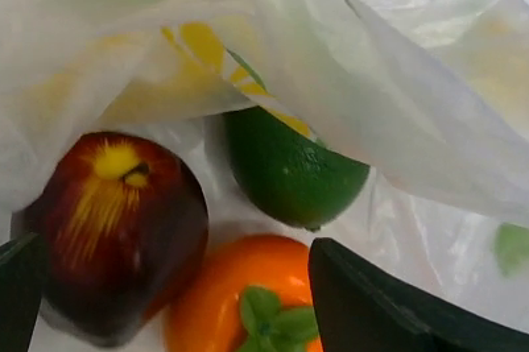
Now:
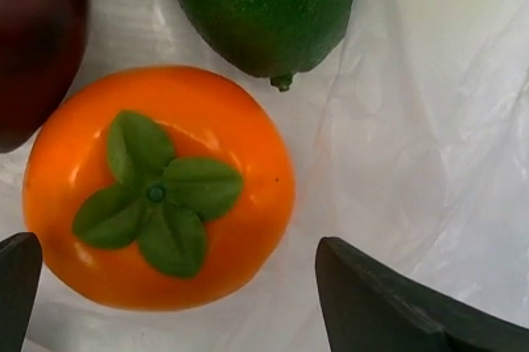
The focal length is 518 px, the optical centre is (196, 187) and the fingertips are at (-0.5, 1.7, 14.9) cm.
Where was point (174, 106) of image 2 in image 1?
[271, 272]
